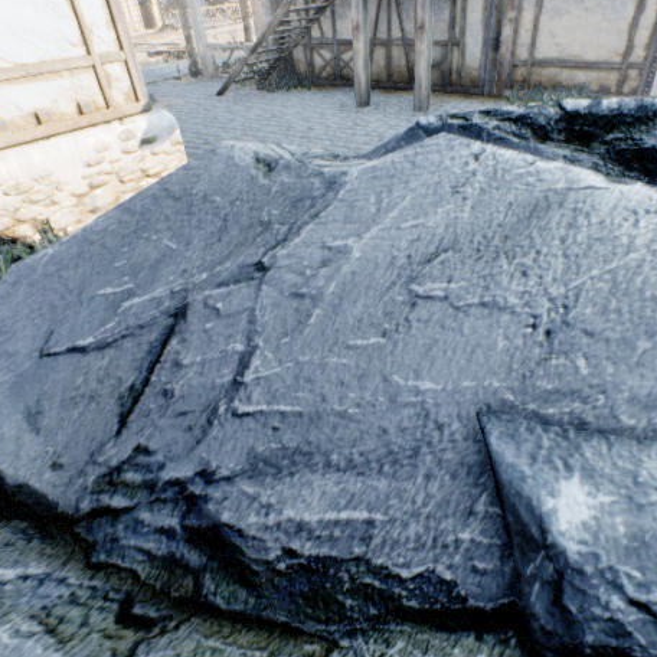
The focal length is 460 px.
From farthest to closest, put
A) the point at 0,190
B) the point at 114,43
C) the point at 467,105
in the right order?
the point at 467,105, the point at 114,43, the point at 0,190

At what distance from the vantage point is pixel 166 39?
88.7 ft

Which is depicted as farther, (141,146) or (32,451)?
(141,146)

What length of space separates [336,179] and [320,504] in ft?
5.08

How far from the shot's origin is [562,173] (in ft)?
6.55

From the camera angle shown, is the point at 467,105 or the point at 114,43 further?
the point at 467,105

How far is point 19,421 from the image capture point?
2.51 meters

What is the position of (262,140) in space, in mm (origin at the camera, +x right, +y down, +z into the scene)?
(-1165, -3406, 8296)

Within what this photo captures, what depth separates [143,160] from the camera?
6.04 m

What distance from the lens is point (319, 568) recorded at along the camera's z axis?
1.87 metres

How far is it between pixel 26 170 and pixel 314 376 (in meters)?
4.76

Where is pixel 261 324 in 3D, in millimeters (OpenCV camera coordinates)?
(-303, -21, 2152)

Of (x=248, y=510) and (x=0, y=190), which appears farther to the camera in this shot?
(x=0, y=190)

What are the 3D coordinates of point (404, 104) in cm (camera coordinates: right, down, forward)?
(167, -492, 984)

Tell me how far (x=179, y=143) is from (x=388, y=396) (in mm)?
5698

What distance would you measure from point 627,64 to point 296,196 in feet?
31.1

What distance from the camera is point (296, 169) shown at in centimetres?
244

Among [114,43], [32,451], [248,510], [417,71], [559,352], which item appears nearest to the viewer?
[559,352]

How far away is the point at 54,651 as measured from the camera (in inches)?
75.1

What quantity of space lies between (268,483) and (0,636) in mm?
1194

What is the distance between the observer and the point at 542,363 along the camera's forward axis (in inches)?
71.9

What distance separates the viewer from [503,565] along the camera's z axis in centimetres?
173

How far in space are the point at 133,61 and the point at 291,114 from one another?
177 inches
